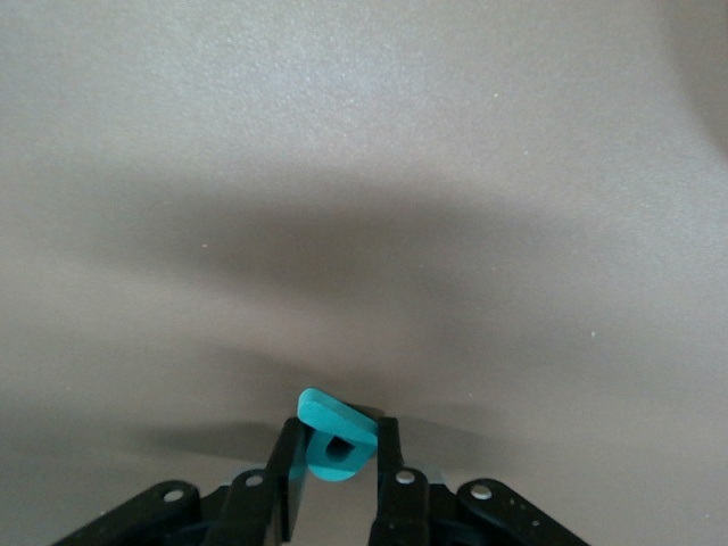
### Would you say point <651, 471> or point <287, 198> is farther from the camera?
point <651, 471>

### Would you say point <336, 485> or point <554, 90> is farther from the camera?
point <336, 485>

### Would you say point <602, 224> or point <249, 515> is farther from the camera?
point <602, 224>

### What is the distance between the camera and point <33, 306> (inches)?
5.4

